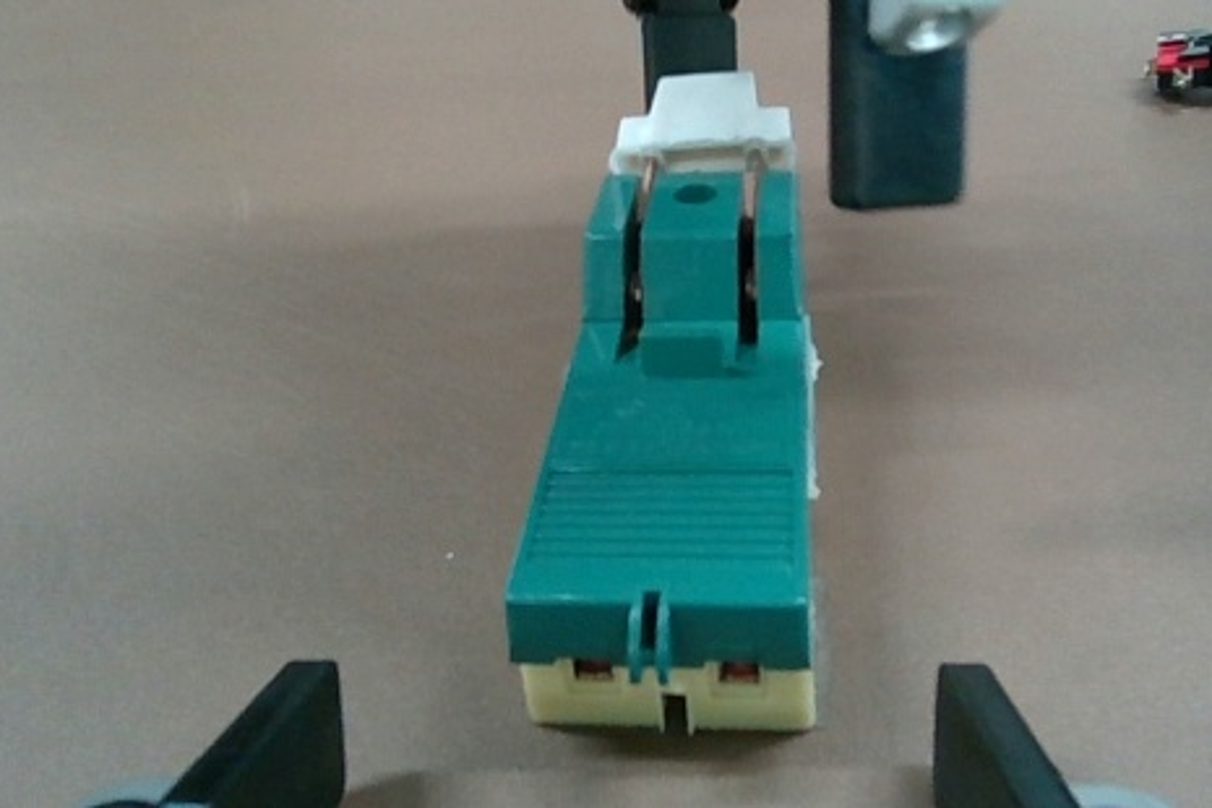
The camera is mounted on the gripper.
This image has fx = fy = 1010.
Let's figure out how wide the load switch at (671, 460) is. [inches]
1.7 in
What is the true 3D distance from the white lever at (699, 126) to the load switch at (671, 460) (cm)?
8.4 cm
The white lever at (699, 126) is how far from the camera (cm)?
21.4 cm
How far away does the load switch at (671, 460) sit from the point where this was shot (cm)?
16.0 cm
